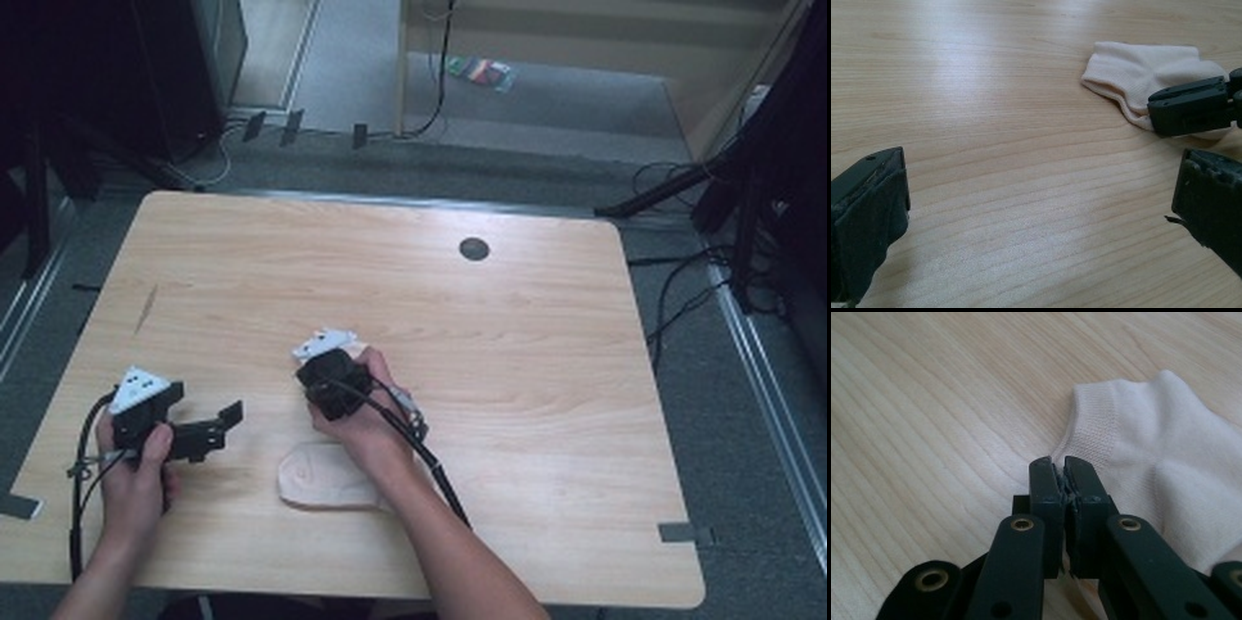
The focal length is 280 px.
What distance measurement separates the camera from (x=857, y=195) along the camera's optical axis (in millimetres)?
61

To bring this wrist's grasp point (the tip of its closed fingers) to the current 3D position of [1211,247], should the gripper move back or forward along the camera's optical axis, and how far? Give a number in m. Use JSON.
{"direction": "back", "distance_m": 0.035}

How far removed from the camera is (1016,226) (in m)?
0.12

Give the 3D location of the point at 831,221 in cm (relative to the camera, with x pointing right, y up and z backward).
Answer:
(-4.1, -1.4, -5.2)

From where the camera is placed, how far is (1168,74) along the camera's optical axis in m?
0.20

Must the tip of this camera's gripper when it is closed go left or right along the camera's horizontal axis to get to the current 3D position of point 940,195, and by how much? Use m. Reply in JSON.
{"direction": "left", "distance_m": 0.041}

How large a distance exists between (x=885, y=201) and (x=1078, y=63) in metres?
0.18

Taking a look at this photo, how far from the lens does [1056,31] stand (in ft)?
0.80

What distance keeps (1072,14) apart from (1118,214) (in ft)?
0.69

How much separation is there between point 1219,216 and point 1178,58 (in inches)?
6.75

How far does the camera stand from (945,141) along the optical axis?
136 millimetres

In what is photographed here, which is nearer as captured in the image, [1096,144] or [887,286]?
[887,286]

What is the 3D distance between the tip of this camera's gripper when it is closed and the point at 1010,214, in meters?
0.02

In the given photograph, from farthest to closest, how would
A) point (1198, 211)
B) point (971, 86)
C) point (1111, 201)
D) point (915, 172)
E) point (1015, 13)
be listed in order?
point (1015, 13), point (971, 86), point (1111, 201), point (915, 172), point (1198, 211)

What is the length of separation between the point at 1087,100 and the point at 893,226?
0.485 feet

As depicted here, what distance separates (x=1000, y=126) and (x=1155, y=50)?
139 millimetres

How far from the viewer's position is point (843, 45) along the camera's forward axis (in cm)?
15.6

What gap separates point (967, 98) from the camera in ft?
0.52

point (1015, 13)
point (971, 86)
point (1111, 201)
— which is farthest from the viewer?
point (1015, 13)

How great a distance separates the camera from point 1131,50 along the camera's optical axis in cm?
21.0

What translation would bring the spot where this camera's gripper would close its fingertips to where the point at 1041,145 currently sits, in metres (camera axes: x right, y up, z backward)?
(0.003, 0.012, -0.040)

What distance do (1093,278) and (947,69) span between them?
0.14 metres

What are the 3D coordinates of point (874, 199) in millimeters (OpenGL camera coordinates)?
(-41, -11, -66)

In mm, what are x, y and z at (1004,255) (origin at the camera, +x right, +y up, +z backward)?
(-13, -41, -111)

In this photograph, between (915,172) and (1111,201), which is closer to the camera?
(915,172)

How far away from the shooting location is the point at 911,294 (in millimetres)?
92

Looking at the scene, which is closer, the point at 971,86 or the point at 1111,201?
the point at 1111,201
